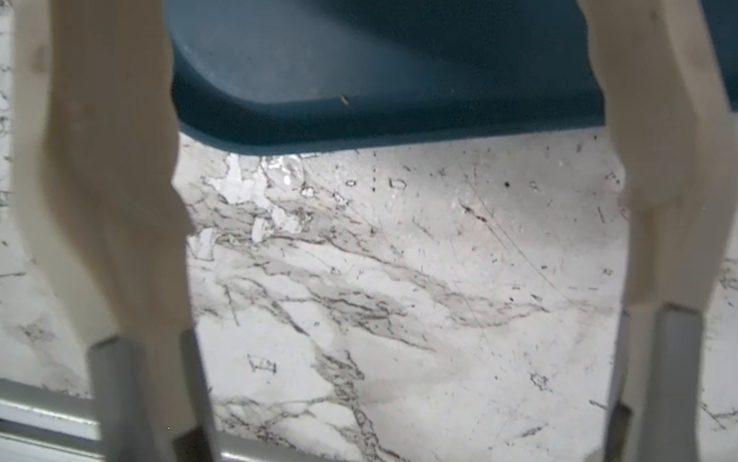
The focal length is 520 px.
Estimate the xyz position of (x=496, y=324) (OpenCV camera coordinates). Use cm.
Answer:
(4.4, 2.9, 17.7)

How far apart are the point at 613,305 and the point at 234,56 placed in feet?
0.45

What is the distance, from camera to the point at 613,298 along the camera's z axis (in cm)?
16.8

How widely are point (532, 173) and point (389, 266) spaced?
0.05 m

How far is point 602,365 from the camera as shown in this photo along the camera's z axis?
18.2 cm

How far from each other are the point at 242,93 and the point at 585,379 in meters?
0.15

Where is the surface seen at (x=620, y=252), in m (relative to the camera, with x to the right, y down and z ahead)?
(0.081, 0.006, 0.160)

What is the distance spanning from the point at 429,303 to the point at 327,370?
4.5 centimetres

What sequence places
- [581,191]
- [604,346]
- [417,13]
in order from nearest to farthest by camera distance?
1. [417,13]
2. [581,191]
3. [604,346]

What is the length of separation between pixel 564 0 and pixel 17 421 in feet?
0.76

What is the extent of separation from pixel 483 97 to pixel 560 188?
1.49 inches

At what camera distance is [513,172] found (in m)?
0.15

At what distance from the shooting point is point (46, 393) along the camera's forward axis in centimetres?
20.9

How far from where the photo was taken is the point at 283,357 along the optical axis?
0.19m

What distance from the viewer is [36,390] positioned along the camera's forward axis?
0.21 meters

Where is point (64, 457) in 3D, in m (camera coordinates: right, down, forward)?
(-0.115, 0.079, 0.223)

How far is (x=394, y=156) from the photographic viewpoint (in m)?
0.15

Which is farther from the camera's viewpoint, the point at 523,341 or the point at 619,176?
the point at 523,341

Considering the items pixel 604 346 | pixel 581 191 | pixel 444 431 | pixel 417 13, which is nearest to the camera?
pixel 417 13

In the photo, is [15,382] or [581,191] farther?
[15,382]

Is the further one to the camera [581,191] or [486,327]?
[486,327]

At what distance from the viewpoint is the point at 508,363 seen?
184 millimetres

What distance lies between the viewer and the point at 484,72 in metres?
0.13
